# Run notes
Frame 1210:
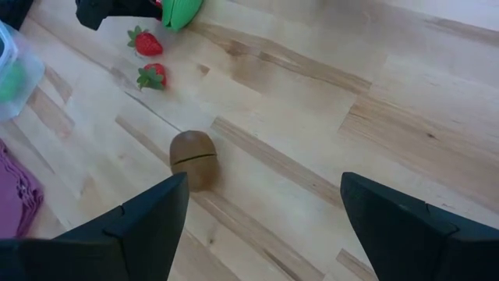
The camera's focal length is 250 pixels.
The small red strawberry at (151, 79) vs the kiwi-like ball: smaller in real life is the small red strawberry.
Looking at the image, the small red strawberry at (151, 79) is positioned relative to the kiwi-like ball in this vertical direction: up.
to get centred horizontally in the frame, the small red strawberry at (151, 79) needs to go right.
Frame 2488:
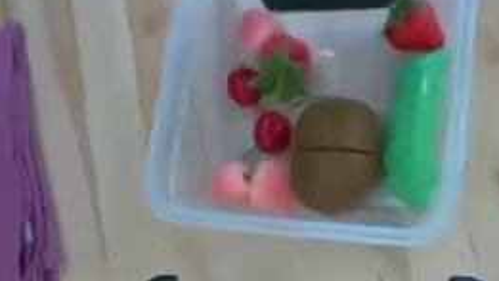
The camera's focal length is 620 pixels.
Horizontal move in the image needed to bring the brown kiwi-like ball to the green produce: right.
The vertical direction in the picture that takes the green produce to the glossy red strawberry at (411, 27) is up.
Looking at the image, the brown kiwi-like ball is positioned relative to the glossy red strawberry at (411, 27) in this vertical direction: down.
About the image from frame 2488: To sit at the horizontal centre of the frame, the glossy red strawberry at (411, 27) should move left.
